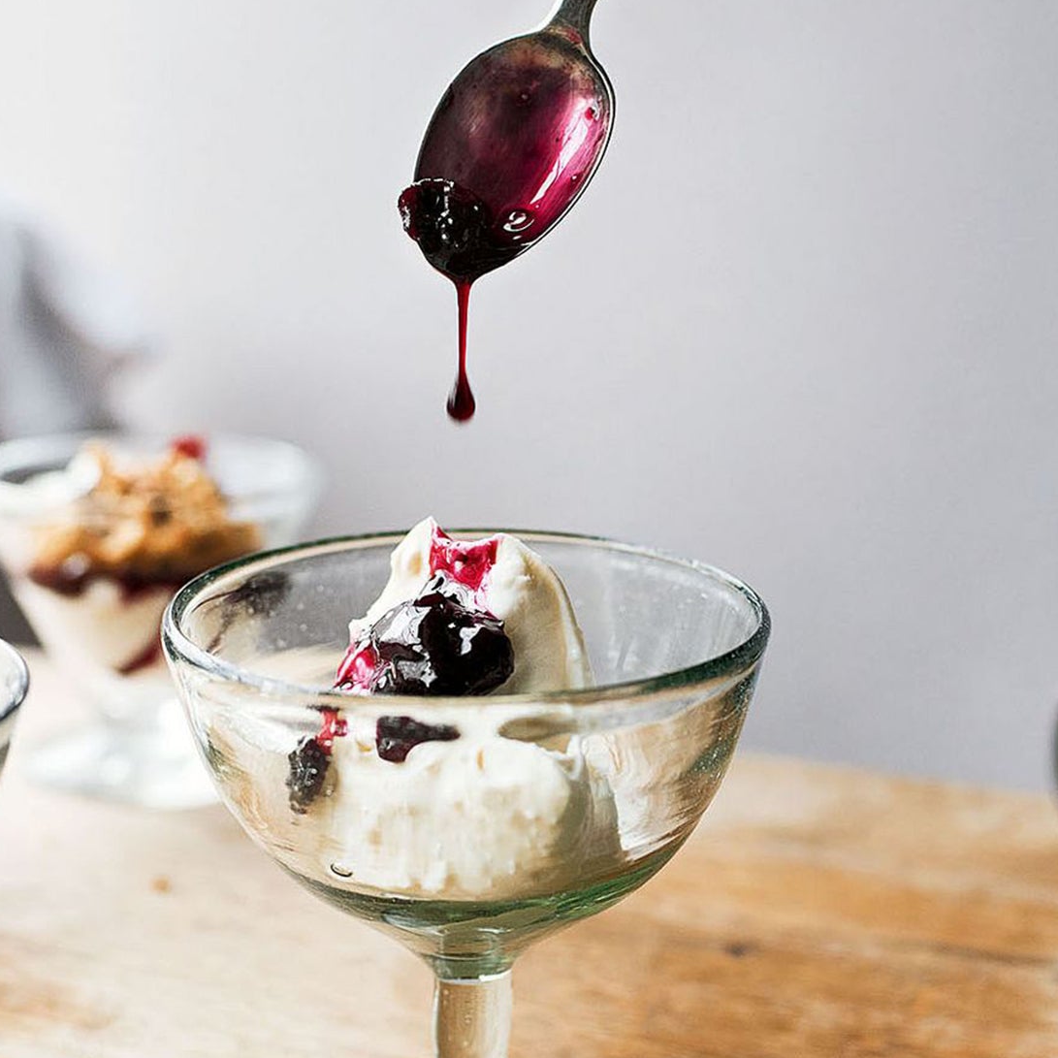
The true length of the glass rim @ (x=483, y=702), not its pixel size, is 4.2 in.
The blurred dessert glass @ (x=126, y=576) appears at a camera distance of 28.9 in.
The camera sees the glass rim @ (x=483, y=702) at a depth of 18.8 in.
